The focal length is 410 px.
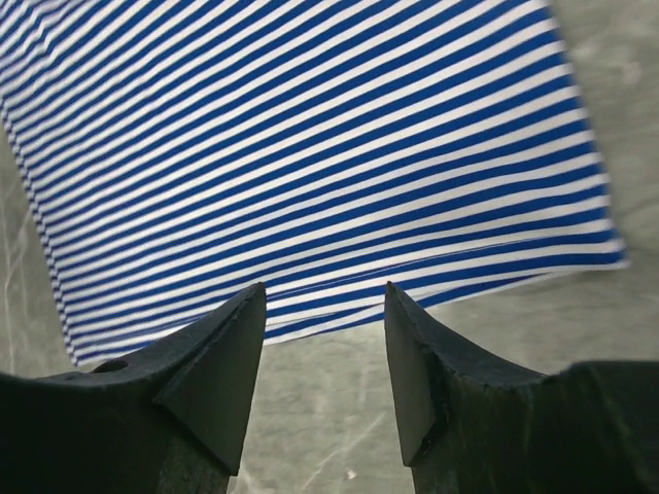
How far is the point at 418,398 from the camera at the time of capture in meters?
0.082

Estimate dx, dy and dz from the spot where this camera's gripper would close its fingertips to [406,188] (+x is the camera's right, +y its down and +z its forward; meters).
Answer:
(0.041, -0.048, 0.061)

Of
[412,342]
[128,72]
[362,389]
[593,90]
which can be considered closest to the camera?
[412,342]

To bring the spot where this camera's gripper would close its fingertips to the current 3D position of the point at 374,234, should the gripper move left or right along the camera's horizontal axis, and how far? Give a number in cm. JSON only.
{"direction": "right", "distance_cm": 2.5}

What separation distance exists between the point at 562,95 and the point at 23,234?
424 mm

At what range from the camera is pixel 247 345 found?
120 mm

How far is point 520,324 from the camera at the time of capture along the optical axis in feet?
0.654

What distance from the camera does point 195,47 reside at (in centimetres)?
24.7

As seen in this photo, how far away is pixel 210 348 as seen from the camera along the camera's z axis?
0.088 metres

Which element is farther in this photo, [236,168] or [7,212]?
[7,212]

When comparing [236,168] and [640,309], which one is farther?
[236,168]

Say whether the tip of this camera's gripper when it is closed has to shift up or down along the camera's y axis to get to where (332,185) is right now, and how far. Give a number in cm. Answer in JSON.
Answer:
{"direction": "up", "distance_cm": 5.2}

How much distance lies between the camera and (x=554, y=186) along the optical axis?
18.3cm

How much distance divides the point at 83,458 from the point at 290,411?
233mm

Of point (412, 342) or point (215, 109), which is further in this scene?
point (215, 109)

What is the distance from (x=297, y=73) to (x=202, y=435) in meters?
0.195

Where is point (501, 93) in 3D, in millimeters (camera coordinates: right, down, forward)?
(75, -70, 185)

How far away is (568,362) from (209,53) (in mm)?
262

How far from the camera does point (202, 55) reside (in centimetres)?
24.6

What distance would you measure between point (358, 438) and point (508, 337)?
0.114m

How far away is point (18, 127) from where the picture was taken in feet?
1.089

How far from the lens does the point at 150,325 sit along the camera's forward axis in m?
0.309

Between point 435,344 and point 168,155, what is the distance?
242mm

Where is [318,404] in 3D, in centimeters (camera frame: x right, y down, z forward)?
(-1.2, 10.2, 25.8)

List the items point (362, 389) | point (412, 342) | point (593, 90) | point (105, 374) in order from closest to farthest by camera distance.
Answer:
point (105, 374)
point (412, 342)
point (593, 90)
point (362, 389)

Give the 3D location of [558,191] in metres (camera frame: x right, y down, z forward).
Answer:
(0.100, -0.024, 0.182)

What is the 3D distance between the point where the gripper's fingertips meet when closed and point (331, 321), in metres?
0.098
